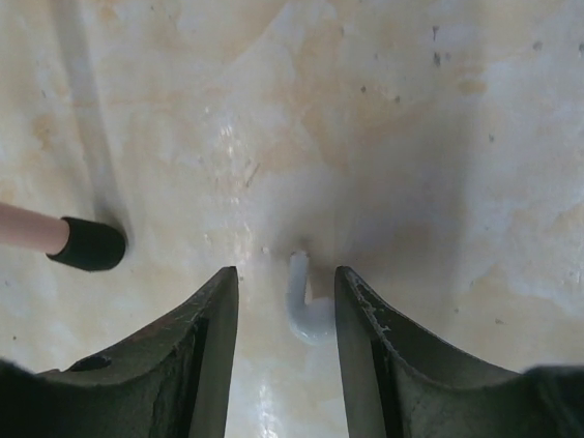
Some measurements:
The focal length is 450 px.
Prompt: Which of these is closer to the viewer: the spot at 352,170 or the spot at 75,35?
(A) the spot at 352,170
(B) the spot at 75,35
Response: A

Prompt: What distance separates the spot at 273,254 from the camera?
(A) 161mm
(B) 333mm
(C) 688mm
(D) 78mm
Response: A

Prompt: How far into the scene is the spot at 338,284, counting from the camera?
(A) 137mm
(B) 260mm
(C) 72mm
Response: A

Prompt: Which one is closer up, the spot at 317,236 or the spot at 422,128?
(A) the spot at 422,128
(B) the spot at 317,236
Response: A

